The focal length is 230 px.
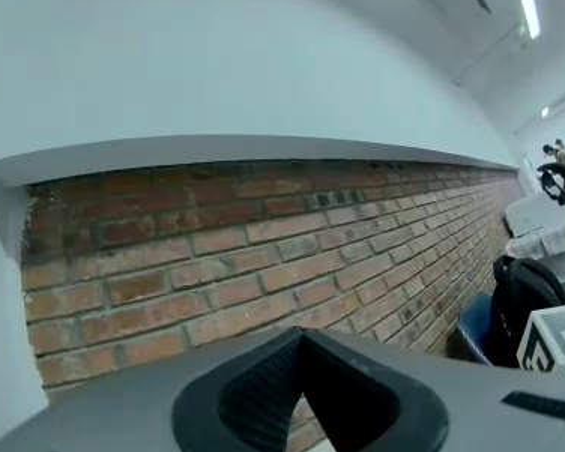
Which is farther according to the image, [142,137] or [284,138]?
[284,138]

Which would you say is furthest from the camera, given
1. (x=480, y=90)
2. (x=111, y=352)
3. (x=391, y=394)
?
(x=480, y=90)

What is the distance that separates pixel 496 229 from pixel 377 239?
1.341 m

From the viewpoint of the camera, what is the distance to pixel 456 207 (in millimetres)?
1025

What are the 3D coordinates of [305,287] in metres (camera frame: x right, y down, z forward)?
(0.054, 0.146, 0.524)

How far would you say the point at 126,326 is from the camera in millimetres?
356

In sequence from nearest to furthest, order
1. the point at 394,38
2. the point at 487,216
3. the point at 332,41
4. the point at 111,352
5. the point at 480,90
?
the point at 111,352, the point at 332,41, the point at 487,216, the point at 394,38, the point at 480,90

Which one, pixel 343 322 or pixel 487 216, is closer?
pixel 343 322

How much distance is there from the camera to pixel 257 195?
566 mm

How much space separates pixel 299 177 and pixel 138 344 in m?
0.556

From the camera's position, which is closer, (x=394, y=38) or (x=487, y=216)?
(x=487, y=216)

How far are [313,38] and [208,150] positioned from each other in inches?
29.43

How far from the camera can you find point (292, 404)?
0.096m

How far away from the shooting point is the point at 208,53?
0.480m

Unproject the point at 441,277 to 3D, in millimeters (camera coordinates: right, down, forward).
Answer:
(608, 201, 751)

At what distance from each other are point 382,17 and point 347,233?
7.685 ft

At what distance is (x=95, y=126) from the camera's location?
310 millimetres

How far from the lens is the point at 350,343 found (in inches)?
3.53

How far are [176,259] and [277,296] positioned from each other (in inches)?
8.95

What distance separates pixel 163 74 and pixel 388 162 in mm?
856

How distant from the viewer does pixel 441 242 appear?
0.835 meters

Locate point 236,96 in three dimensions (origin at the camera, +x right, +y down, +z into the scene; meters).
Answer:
(-0.104, -0.287, 0.461)

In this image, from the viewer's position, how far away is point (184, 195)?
489mm
